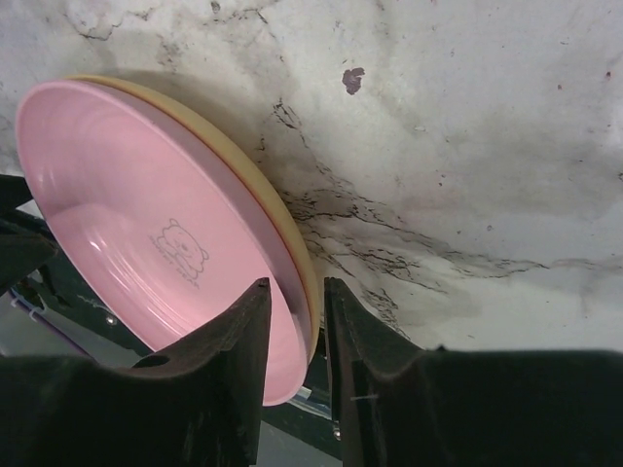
the point at x=403, y=64 distance to camera (centimeters) ... 12
the point at x=76, y=420 depth value (centimeters) ... 4
depth reading for the point at x=474, y=111 (centimeters) ... 12
closest between the point at x=362, y=309 and the point at x=82, y=182 ... point at x=362, y=309
camera range to the point at x=58, y=103 (centimeters) ... 17
the point at x=529, y=294 range from camera (centimeters) ... 15
real distance the point at x=82, y=182 to the point at x=529, y=294 (centimeters) ... 24
